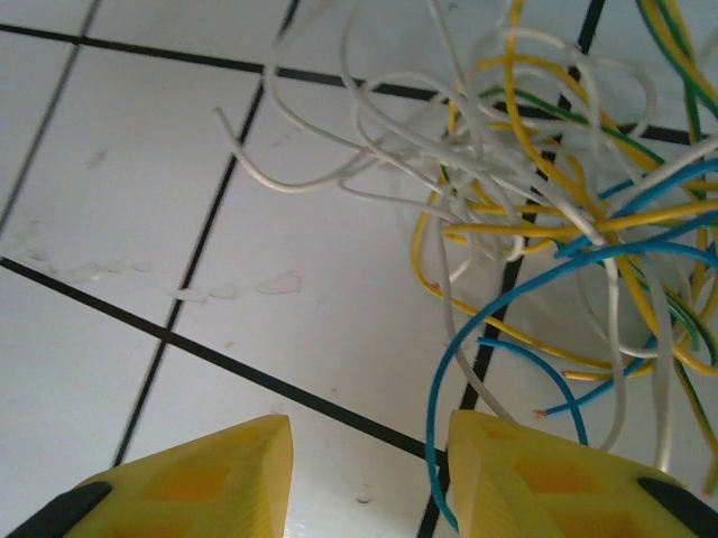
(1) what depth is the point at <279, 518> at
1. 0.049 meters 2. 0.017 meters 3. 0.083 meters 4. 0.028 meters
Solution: 3
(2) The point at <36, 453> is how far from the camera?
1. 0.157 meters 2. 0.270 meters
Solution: 1
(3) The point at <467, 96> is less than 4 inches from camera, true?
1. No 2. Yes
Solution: 1
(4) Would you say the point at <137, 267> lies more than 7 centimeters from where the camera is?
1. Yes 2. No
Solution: 1
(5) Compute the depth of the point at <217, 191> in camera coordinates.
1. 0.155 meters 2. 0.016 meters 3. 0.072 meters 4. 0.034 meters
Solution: 1
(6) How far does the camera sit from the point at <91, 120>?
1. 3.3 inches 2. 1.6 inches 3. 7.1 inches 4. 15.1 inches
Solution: 3
